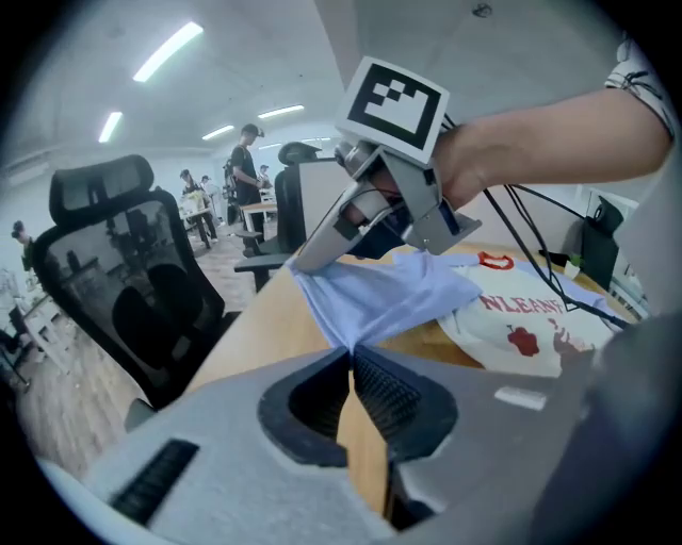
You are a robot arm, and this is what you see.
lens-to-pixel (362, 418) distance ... 11 cm
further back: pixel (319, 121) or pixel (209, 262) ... Pixel (319, 121)
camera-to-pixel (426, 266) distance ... 29 cm
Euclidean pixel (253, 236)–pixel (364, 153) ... 110 cm
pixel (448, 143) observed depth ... 10 cm
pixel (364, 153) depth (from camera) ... 10 cm
